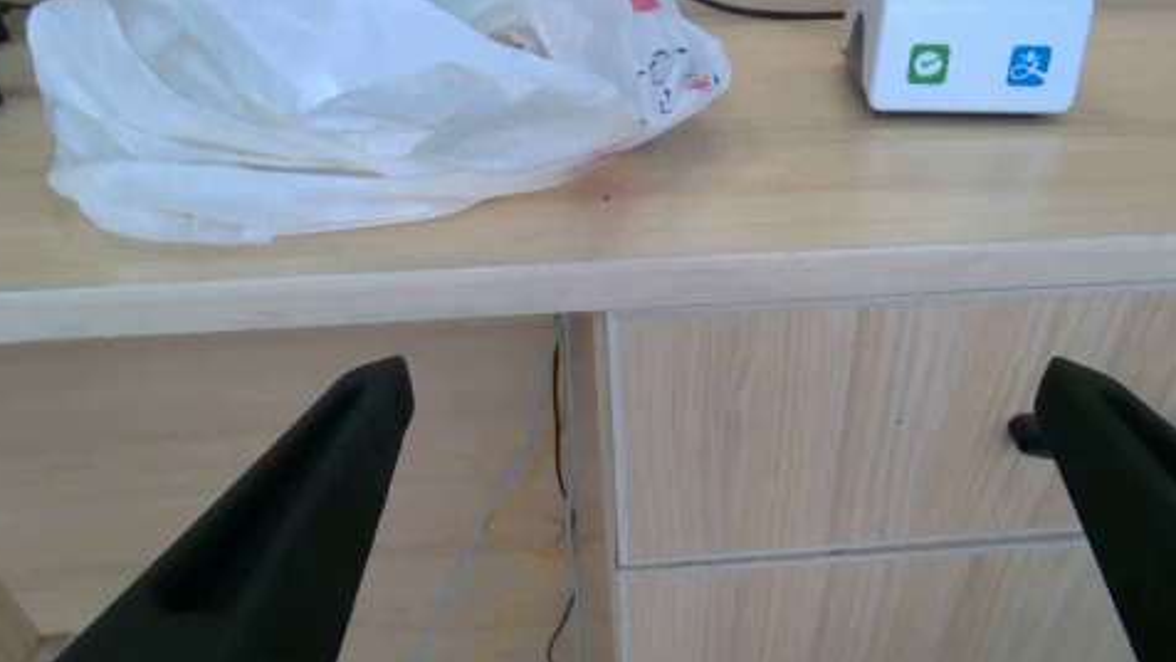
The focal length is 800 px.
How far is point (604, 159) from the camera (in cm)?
32.6
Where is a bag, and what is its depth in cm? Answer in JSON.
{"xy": [290, 92], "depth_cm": 23.6}
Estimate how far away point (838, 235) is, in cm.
30.1
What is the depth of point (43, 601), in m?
1.05
